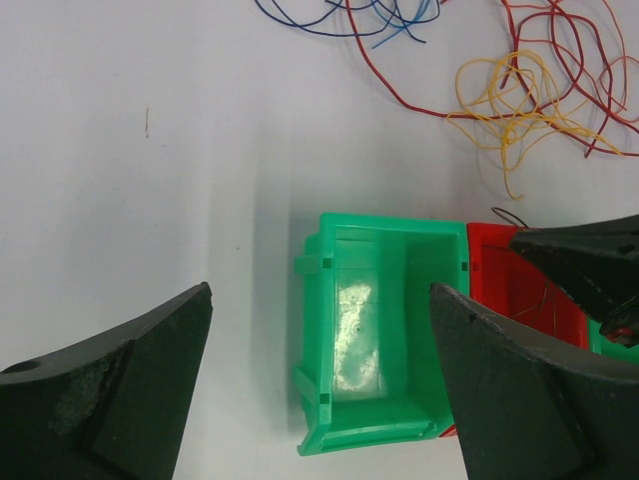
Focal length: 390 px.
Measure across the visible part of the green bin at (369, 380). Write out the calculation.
Real size: about 17.6 cm
Edges: (380, 443), (382, 217)
Apparent size = sqrt((382 - 380)^2 + (443 - 217)^2) = 226 px
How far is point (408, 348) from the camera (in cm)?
35.9
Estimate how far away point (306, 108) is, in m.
0.354
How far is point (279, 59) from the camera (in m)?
0.350
